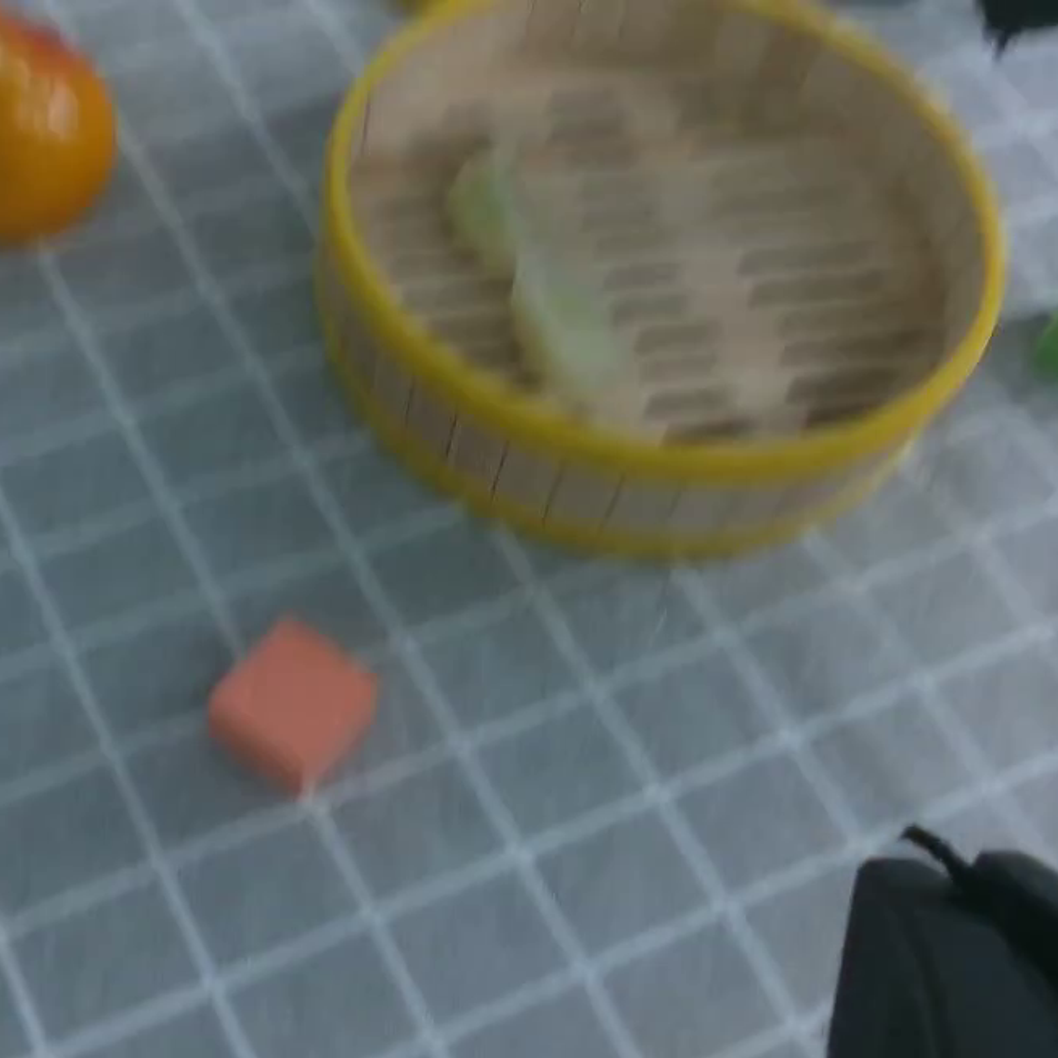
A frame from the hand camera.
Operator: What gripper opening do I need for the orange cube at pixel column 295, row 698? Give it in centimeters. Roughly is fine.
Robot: Something like 4 cm.
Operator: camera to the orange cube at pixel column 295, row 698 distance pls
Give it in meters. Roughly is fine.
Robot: Roughly 0.41 m.
